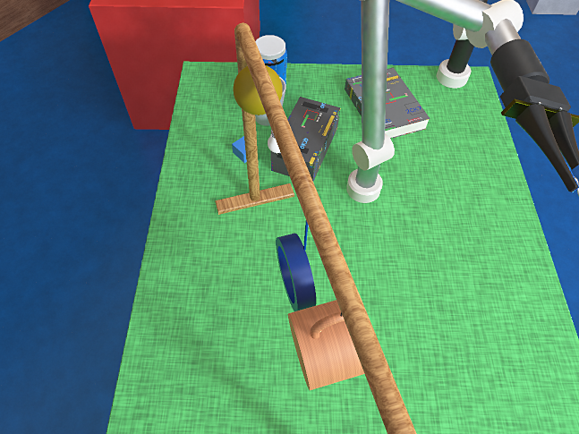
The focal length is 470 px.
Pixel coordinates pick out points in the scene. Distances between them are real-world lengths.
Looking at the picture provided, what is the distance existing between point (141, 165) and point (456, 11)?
1.66 m

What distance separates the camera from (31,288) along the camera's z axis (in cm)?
173.8

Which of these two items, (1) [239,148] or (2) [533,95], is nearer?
(2) [533,95]

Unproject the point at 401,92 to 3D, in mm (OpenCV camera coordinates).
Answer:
(261, -291, 1099)

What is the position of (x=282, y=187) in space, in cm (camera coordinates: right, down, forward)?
(-1.5, -6.1, 97.0)

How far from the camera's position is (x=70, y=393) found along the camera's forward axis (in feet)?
5.05

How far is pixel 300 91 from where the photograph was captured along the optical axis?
3.749ft

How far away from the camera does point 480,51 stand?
252.6cm

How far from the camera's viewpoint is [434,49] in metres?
2.53

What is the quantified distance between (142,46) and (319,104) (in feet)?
3.52

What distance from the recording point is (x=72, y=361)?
1.60m

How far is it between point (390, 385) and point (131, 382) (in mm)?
537

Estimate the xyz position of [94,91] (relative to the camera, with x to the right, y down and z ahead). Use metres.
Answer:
(-0.972, -0.624, 2.313)

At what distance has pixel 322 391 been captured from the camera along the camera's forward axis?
30.04 inches

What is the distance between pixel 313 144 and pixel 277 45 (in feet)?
0.87

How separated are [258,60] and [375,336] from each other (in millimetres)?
365

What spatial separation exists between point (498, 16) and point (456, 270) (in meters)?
0.44

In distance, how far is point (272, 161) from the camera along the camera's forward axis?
97.9 cm

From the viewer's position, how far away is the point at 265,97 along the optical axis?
1.792 feet
